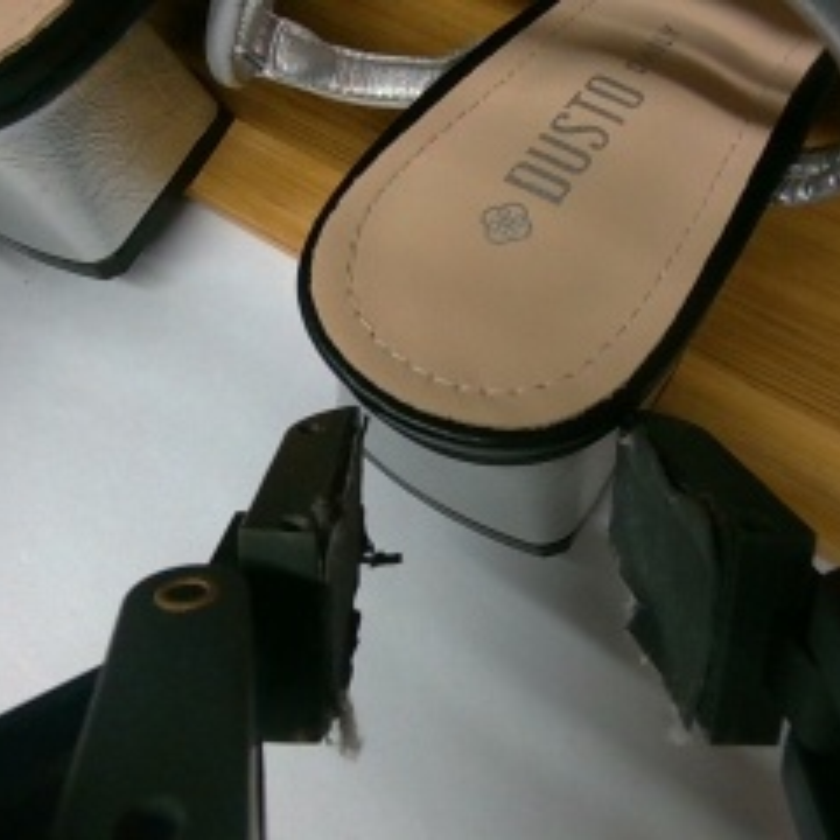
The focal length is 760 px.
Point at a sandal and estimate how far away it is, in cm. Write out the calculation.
Pixel: (540, 218)
Endpoints: (452, 71), (717, 289)
Size in the image = √((717 − 452)² + (289 − 71)²) = 343 px
True size ≈ 5.5 cm
Distance from the camera = focal length × true size ÷ size in the image = 760 × 5.5 ÷ 343 = 12.2 cm
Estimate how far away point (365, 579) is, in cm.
15.4
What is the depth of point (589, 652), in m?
0.144
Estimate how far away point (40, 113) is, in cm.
12.9
